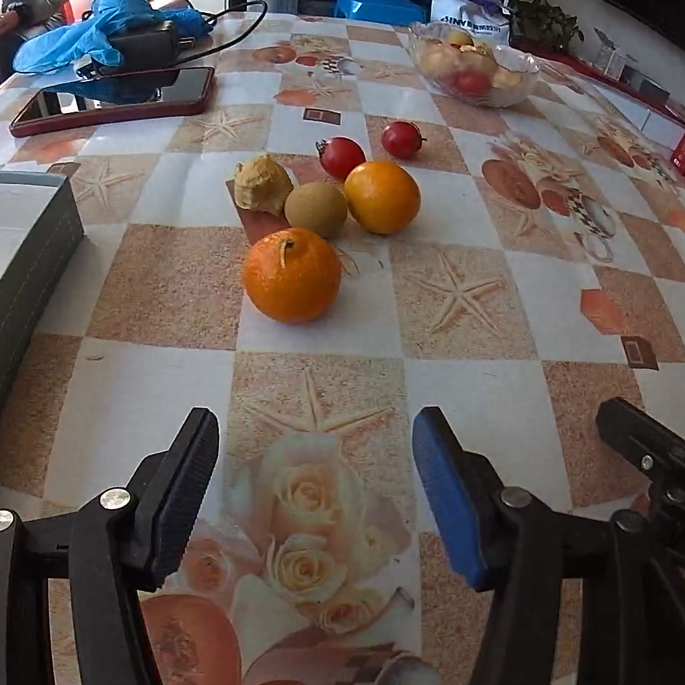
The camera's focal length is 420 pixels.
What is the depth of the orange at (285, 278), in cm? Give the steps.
Physical span ≈ 3.5 cm
Edges: (249, 297), (335, 254)
Span in pixels = √((335 - 249)² + (297 - 254)²) = 96 px
Depth = focal length × physical span / span in pixels = 420 × 3.5 / 96 = 15.3 cm
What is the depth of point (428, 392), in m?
0.147
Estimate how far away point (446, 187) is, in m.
0.224
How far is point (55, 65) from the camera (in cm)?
29.3
